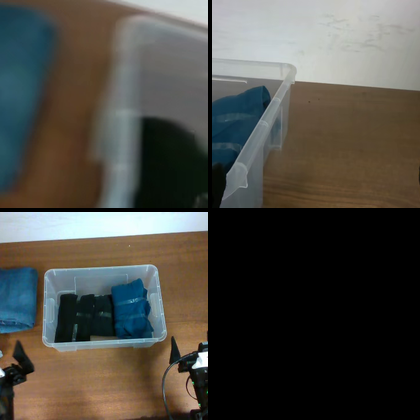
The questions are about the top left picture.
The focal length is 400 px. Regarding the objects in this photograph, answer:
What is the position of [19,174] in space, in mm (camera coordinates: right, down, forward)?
(-86, 72, 405)

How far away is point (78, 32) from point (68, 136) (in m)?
0.191

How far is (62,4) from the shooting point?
2.048ft

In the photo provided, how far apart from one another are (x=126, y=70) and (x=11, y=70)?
0.132m

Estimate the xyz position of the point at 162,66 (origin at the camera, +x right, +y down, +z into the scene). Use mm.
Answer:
(59, -40, 449)

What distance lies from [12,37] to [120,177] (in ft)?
0.790

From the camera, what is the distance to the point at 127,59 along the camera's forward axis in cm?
38.1

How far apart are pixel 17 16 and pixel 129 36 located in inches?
5.90

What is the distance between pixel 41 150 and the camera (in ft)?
1.419

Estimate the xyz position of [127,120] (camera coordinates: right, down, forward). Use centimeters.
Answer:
(1.6, 1.2, 31.7)

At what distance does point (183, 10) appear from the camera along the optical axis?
0.686 meters

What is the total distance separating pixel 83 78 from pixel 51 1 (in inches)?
6.50

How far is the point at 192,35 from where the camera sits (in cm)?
42.2

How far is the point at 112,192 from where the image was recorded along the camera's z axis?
27.4cm

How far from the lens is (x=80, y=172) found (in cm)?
43.3

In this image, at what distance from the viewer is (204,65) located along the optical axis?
1.454 ft

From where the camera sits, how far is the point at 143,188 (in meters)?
0.371
